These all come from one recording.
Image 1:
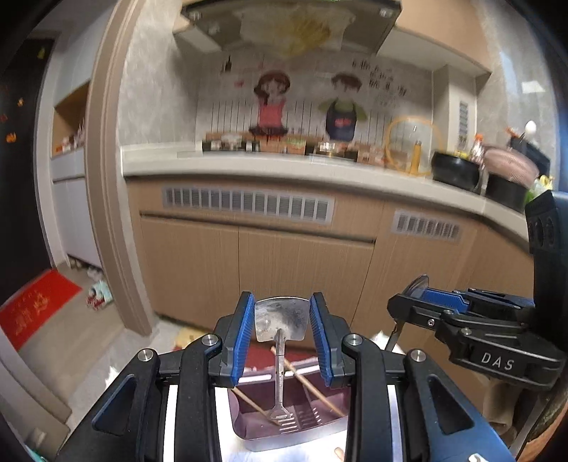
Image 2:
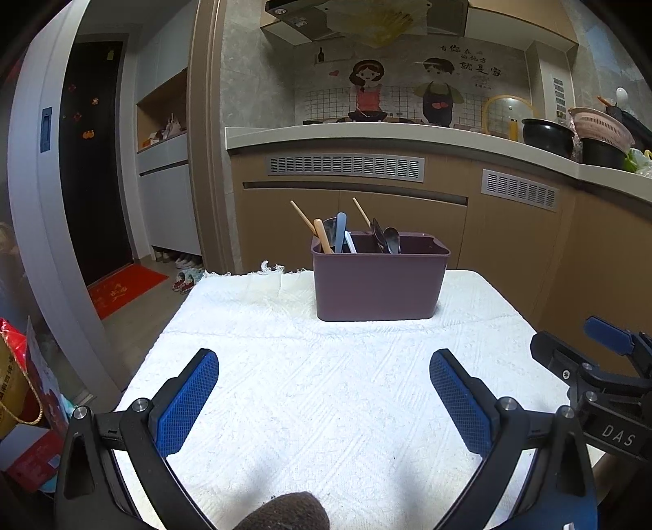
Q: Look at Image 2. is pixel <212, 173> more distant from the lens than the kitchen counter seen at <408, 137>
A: yes
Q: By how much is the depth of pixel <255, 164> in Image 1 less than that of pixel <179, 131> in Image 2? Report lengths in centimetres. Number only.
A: 89.9
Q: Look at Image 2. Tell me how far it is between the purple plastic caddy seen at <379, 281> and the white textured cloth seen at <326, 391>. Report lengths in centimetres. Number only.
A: 15.6
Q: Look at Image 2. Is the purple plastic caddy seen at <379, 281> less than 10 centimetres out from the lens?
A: no
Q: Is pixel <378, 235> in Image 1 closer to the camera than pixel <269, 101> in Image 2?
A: yes
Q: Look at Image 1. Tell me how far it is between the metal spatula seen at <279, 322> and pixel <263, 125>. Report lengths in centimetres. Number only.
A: 118.6
